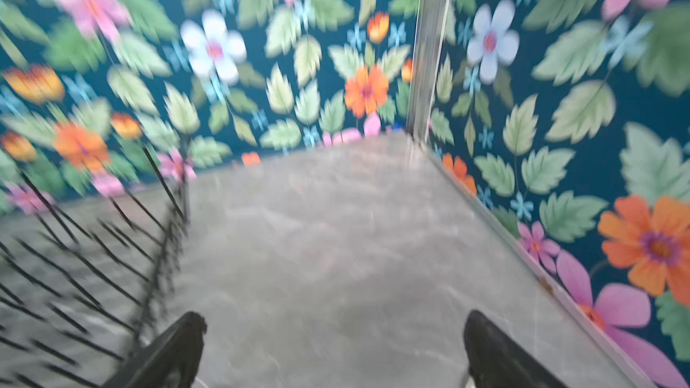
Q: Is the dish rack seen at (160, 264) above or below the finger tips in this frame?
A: above
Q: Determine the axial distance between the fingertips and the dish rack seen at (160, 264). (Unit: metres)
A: 0.192 m
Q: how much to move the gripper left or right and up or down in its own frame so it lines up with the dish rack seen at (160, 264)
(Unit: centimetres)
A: 21.3 cm left, 16.2 cm down
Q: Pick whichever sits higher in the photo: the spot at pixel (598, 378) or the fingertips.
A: the fingertips
